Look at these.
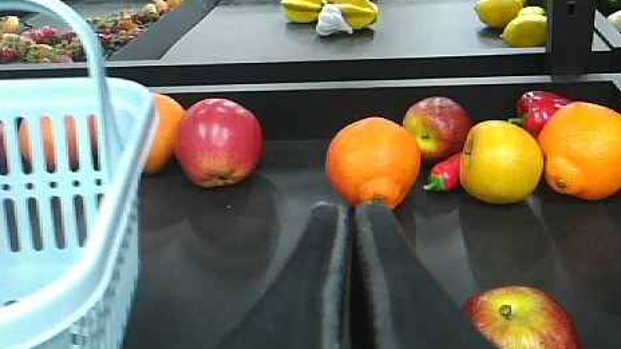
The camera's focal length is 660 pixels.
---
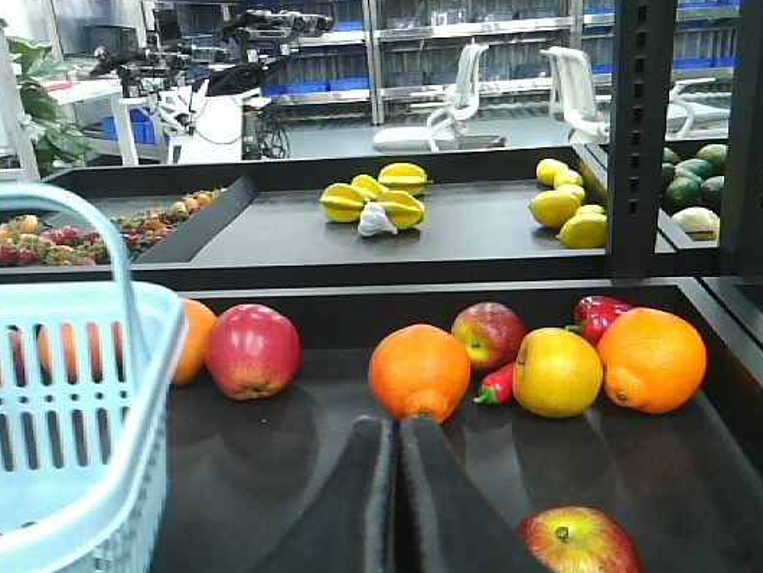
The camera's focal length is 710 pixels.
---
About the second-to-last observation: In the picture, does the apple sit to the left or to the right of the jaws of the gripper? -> right
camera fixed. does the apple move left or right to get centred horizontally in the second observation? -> left
